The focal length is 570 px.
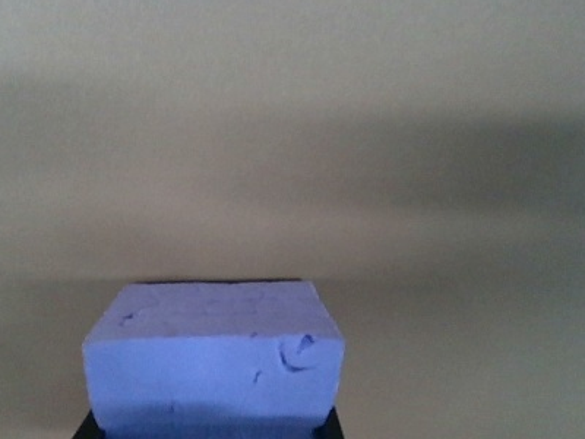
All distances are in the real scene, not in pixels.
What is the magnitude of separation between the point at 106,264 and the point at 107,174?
0.097 ft

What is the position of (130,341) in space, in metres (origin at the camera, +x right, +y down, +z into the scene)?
(-0.037, 0.028, 0.128)

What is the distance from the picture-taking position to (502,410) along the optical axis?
0.224 metres

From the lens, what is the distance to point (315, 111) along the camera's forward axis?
17.3cm

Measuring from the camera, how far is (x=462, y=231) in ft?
0.639

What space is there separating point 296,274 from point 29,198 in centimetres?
8.8

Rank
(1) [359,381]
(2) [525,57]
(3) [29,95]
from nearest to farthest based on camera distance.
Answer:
(3) [29,95] < (2) [525,57] < (1) [359,381]

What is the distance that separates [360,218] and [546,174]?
63 mm

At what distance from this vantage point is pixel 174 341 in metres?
0.129

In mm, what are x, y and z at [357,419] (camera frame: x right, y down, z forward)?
(24, 75, 213)

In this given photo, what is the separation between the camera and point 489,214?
194 millimetres

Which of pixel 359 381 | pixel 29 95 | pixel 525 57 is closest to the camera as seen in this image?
pixel 29 95

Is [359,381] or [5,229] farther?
[359,381]

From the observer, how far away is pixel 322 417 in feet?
0.450

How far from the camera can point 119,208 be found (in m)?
0.173

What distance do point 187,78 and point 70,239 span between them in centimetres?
6.2

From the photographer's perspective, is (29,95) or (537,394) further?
(537,394)

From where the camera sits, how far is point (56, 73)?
15.8 cm

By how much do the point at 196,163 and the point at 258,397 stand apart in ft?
0.242

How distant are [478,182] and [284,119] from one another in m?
0.068

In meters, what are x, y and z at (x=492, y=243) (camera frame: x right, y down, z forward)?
(0.068, 0.008, 0.198)

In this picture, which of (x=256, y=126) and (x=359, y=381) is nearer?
(x=256, y=126)

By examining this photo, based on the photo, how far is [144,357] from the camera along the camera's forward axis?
129 mm
